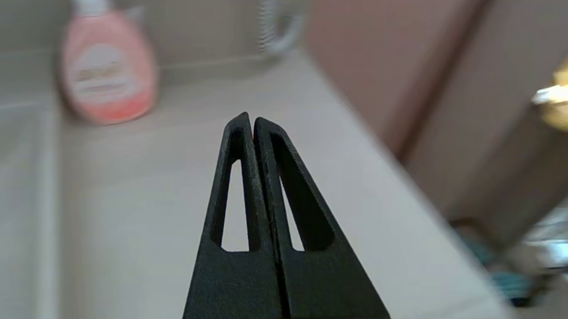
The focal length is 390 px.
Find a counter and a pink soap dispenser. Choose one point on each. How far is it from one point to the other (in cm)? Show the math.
Counter: at (175, 200), depth ~ 42.6 cm
Pink soap dispenser: at (106, 65), depth ~ 43.8 cm
Offset in the image plane ~ 16.9 cm
Depth offset = 43.8 - 42.6 = 1.2 cm
Total distance = sqrt(offset in the image plane**2 + depth offset**2) = sqrt(16.9**2 + 1.2**2) = 16.9 cm
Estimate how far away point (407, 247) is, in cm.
38.9
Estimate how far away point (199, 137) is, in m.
0.49
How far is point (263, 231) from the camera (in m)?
0.09
